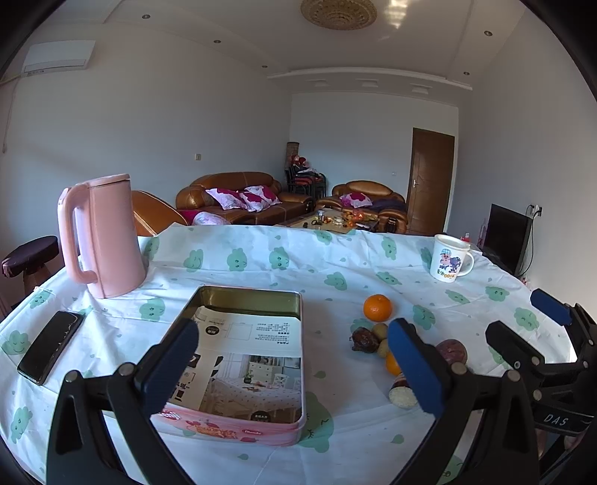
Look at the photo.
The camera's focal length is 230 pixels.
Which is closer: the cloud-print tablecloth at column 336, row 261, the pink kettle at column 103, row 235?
the pink kettle
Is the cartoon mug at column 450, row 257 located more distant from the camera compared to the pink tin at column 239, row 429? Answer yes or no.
yes
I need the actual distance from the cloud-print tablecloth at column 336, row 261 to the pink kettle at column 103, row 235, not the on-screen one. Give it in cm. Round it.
49 centimeters
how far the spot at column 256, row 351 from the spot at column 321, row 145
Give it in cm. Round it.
482 centimeters
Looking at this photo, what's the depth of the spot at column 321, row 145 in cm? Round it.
438 centimeters
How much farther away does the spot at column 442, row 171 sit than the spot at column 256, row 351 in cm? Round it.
324 centimeters
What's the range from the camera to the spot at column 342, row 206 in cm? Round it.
353 centimeters
